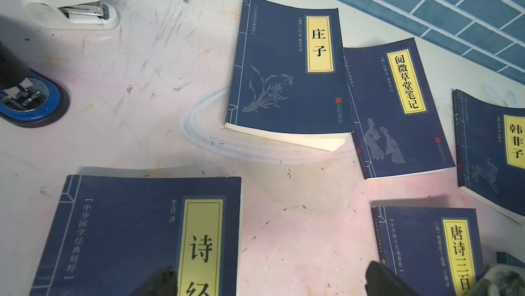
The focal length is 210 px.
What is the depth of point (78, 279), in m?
0.139
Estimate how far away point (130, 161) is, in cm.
18.1
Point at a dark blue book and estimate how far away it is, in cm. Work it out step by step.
Position in the image: (129, 226)
Edges: (44, 249), (238, 251)
Apparent size = sqrt((238 - 44)^2 + (251 - 249)^2) = 194 px
Physical size: about 13.0 cm
Depth = focal length * physical size / apparent size = 210 * 13.0 / 194 = 14.1 cm
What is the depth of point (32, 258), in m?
0.145
